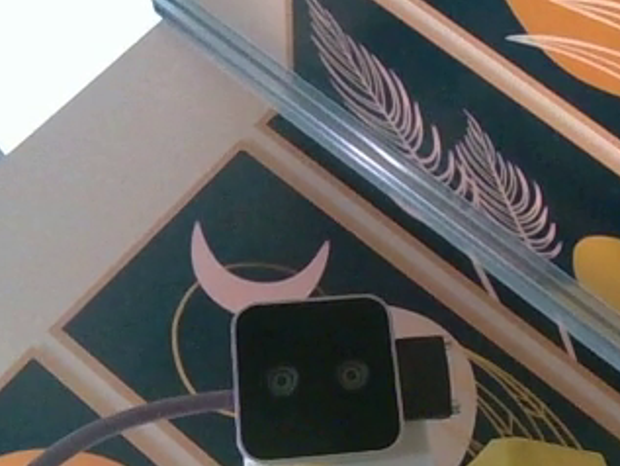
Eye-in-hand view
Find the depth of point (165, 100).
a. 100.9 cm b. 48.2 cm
a
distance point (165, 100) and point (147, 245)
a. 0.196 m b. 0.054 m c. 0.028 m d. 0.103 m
a
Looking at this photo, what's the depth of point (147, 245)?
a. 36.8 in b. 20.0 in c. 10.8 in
a
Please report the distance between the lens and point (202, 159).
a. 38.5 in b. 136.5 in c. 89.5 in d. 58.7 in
a
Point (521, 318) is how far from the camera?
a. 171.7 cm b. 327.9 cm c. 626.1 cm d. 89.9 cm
d
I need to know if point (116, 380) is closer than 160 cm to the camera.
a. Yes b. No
a
